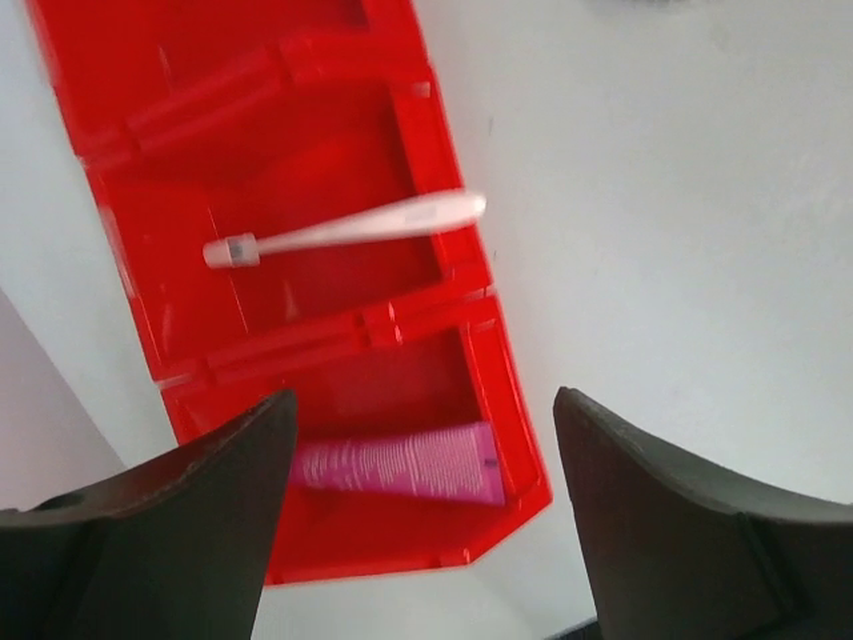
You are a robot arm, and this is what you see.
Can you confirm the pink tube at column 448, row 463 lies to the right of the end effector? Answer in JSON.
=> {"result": true}
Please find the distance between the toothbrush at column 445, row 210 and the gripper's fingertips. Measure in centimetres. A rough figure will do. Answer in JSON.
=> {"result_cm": 12}
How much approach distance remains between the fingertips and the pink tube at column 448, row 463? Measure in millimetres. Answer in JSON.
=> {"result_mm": 38}
